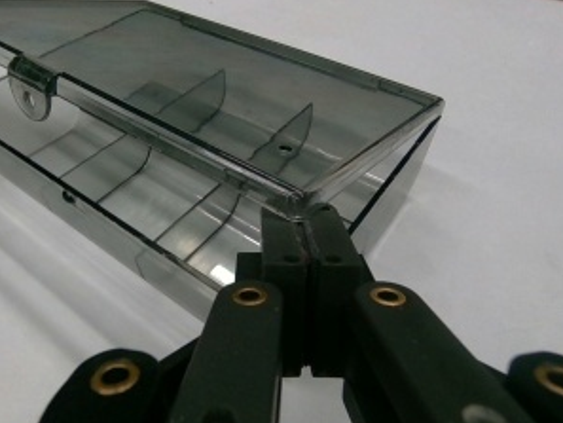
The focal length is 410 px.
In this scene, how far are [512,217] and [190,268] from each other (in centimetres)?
15.7

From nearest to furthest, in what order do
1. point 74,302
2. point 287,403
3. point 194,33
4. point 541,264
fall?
point 287,403, point 74,302, point 541,264, point 194,33

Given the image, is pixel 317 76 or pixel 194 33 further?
pixel 194 33

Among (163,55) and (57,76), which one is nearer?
(57,76)

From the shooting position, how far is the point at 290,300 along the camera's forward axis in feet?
0.250

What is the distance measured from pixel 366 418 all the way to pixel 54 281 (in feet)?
0.485

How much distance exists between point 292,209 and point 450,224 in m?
0.125

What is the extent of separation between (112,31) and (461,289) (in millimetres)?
202

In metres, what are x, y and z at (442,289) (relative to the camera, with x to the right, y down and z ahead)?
(0.065, 0.032, 0.171)

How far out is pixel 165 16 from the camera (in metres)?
0.230

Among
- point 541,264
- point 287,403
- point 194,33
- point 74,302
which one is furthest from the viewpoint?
point 194,33

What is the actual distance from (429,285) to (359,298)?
0.115 metres

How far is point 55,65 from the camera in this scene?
15.8 centimetres

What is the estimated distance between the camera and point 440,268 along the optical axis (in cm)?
17.8

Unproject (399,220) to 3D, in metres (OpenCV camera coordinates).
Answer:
(0.054, 0.004, 0.195)

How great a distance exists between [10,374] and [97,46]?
5.62 inches

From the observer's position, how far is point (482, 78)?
0.283 meters

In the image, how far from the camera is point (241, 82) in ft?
0.662

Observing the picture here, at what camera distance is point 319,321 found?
76 mm

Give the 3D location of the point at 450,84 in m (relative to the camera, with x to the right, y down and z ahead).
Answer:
(0.111, -0.084, 0.277)

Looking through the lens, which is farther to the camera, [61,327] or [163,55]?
[163,55]

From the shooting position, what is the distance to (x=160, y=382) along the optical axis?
0.056 meters

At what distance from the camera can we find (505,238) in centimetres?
19.0
